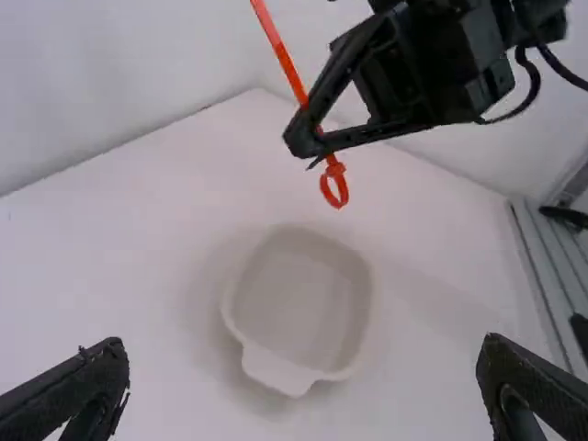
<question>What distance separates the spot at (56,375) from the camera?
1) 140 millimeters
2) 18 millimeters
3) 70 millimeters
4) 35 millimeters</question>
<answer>3) 70 millimeters</answer>
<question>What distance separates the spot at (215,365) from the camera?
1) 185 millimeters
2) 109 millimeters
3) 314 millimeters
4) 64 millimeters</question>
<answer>3) 314 millimeters</answer>
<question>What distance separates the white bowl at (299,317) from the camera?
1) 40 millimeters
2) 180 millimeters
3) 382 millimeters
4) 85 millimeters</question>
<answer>3) 382 millimeters</answer>
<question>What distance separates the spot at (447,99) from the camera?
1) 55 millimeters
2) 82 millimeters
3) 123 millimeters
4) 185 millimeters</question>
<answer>4) 185 millimeters</answer>
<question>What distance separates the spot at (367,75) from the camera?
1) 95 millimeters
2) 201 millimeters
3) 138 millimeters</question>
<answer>2) 201 millimeters</answer>
